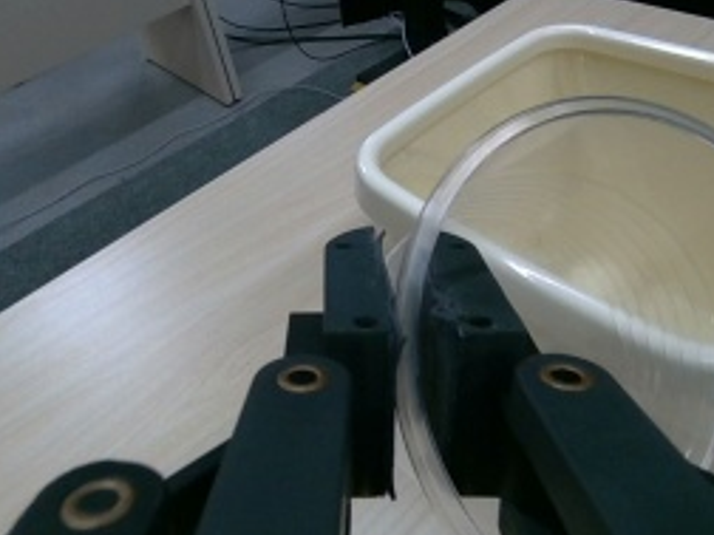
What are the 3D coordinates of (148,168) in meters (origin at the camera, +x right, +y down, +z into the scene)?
(-0.581, -0.277, 1.697)

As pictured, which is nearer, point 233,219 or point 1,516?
point 1,516

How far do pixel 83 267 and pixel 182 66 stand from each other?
1696mm

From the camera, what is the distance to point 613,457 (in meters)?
0.06

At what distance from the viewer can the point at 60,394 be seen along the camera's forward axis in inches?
14.64

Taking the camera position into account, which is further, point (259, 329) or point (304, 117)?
point (304, 117)

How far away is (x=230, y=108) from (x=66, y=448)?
1634 mm

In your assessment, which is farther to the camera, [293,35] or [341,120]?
[293,35]

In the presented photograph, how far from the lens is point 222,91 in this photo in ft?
6.07

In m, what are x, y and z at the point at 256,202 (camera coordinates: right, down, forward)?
(-0.077, -0.050, 0.470)

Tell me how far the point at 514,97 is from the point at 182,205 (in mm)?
285

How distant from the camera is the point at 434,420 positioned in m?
0.09

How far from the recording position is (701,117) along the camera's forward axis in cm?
27.5

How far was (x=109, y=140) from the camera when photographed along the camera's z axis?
6.025 ft

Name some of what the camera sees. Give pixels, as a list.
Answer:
- clear plastic cup (655, 326)
- cream square bin (655, 185)

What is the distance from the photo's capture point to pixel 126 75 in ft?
6.93

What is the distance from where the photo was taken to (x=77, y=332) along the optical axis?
1.328ft

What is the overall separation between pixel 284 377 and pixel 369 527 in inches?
9.66
